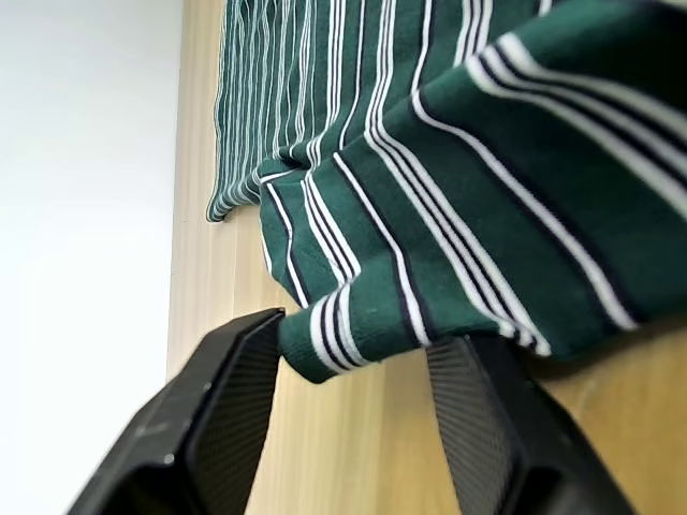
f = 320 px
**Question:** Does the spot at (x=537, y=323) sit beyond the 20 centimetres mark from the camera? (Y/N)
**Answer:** N

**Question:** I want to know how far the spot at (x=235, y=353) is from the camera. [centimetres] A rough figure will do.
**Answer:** roughly 7 centimetres

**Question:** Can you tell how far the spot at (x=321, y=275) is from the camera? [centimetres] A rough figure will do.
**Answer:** roughly 11 centimetres

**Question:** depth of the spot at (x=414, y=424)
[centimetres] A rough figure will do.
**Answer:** roughly 11 centimetres

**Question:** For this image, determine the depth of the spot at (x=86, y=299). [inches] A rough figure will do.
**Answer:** roughly 22 inches

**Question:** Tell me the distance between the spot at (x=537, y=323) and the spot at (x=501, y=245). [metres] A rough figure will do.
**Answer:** roughly 0.02 metres

